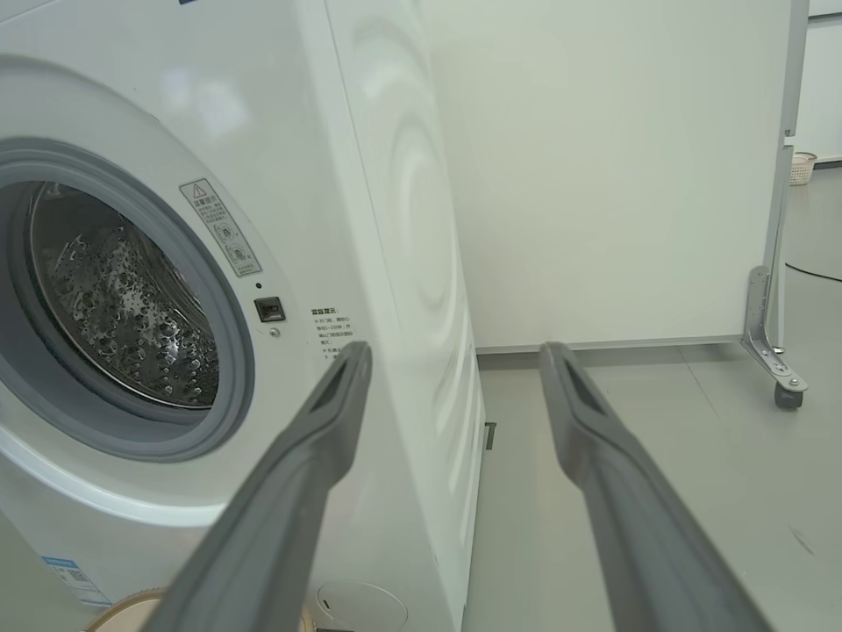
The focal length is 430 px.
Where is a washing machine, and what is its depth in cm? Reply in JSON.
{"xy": [167, 218], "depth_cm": 34.3}
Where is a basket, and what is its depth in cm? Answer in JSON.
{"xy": [802, 176], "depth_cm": 235.5}
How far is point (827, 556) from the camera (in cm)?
56.0
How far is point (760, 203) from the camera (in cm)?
81.2
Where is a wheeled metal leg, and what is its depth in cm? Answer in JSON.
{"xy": [791, 387], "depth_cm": 79.1}
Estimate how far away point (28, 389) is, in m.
0.467
